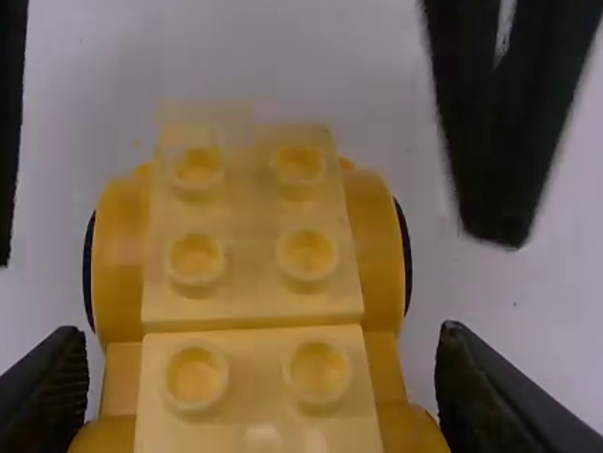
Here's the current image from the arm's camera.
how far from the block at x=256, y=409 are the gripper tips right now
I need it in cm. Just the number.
2.6
